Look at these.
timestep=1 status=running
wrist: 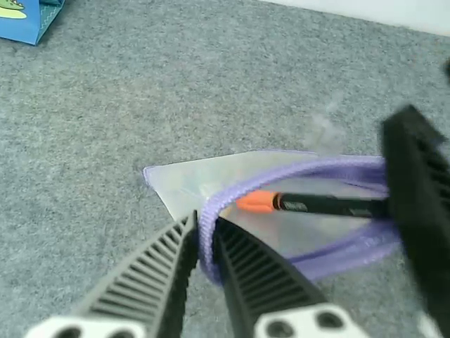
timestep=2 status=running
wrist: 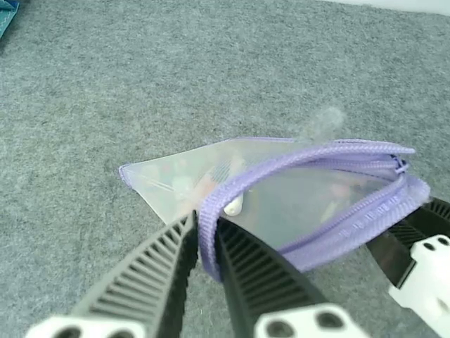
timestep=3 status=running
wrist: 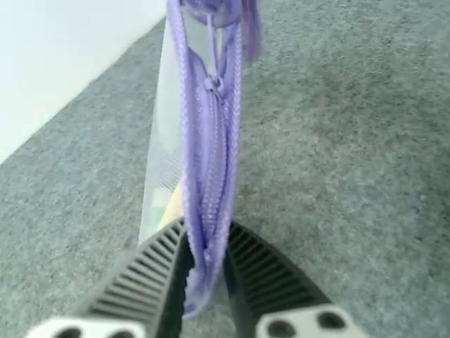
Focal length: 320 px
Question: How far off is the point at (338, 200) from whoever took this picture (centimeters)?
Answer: 26.2 cm

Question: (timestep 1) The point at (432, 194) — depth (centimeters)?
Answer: 8.7 cm

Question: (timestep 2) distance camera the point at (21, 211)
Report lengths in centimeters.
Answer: 28.6 cm

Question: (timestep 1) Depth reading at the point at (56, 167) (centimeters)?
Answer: 30.7 cm

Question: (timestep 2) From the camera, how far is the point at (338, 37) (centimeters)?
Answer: 42.3 cm

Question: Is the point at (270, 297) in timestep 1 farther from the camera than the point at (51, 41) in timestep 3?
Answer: no

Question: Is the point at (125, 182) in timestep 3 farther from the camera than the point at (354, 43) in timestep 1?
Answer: no

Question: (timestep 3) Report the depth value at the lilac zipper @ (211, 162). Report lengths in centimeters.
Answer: 11.5 cm

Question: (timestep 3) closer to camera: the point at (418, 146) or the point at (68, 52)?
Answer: the point at (418, 146)

